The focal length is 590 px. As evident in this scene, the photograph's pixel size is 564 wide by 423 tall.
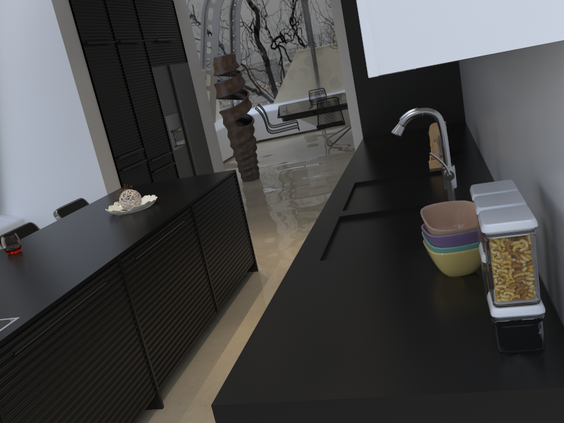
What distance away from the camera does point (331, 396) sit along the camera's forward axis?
4.23 feet

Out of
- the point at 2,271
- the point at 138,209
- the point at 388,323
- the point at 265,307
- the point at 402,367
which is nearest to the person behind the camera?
the point at 402,367

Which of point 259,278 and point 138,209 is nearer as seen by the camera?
point 138,209

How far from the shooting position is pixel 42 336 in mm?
2246

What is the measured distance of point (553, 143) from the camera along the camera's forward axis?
4.09 ft

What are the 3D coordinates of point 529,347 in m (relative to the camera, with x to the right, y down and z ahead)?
(0.55, 0.30, 1.29)

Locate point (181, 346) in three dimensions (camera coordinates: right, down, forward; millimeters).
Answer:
(-573, 772, 3344)

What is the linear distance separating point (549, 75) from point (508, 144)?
0.86m

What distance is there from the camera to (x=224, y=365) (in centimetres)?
335

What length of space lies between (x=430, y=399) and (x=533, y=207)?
701mm

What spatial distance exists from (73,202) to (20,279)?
201 centimetres

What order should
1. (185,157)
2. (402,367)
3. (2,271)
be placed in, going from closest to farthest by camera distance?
(402,367), (2,271), (185,157)

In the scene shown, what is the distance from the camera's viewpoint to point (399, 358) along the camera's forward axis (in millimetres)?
1387

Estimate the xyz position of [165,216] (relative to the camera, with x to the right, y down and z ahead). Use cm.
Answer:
(-68, 3, 344)

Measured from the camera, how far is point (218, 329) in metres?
3.84

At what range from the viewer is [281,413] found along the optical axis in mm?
1319

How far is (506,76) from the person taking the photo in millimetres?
1879

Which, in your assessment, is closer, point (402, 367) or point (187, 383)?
point (402, 367)

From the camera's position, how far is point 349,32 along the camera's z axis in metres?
4.63

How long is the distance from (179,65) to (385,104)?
11.1 ft

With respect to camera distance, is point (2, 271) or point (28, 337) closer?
point (28, 337)

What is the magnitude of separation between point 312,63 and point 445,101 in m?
8.53

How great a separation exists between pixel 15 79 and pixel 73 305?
143 inches
